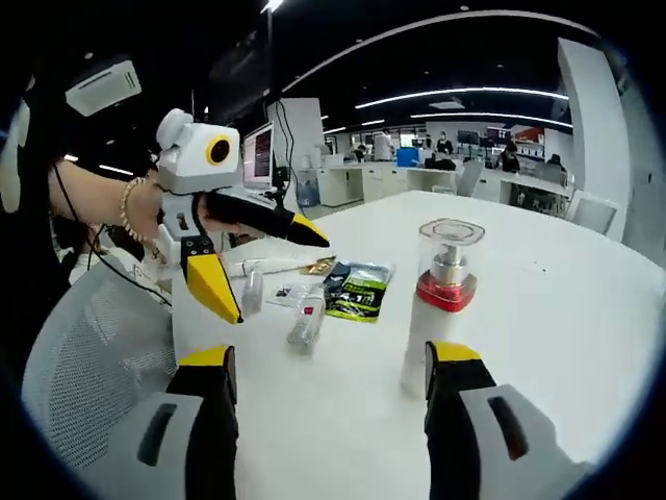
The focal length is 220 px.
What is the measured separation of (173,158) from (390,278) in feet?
1.185

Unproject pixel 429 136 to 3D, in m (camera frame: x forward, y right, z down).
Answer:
(4.987, 2.698, -3.084)

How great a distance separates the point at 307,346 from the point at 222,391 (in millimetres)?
206

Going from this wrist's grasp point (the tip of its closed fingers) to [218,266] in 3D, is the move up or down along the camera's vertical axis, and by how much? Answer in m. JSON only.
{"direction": "up", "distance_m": 0.044}

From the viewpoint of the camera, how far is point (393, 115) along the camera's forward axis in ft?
16.314

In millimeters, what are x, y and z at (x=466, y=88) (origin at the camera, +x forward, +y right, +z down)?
(3069, 2948, -3501)

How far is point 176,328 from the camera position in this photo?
0.989ft

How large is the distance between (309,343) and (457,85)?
5.402m

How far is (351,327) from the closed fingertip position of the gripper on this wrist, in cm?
16.6

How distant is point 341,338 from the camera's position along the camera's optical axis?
269 mm

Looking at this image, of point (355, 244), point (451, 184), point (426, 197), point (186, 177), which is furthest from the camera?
point (451, 184)

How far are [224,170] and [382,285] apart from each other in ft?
0.953

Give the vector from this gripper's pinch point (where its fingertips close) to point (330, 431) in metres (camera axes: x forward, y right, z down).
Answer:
(0.025, -0.011, 0.113)

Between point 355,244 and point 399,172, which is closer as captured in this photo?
point 355,244

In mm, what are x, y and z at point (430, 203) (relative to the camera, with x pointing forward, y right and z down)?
(829, 413, -192)

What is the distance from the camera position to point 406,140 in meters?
5.199

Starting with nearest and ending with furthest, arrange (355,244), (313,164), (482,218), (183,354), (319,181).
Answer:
1. (183,354)
2. (355,244)
3. (482,218)
4. (319,181)
5. (313,164)

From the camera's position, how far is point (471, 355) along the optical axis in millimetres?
73

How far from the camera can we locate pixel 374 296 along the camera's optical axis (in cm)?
33.7

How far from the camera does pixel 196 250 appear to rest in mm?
137

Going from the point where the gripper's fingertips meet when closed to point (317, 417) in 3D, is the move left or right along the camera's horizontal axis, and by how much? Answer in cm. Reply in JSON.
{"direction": "left", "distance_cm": 2.3}

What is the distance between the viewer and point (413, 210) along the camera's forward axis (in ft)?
2.471

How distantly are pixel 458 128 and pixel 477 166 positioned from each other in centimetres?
451.3

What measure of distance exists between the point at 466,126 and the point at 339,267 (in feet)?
21.560

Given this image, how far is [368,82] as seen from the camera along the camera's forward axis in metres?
3.725

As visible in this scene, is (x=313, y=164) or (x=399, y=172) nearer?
(x=399, y=172)

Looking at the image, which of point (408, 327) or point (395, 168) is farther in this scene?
point (395, 168)
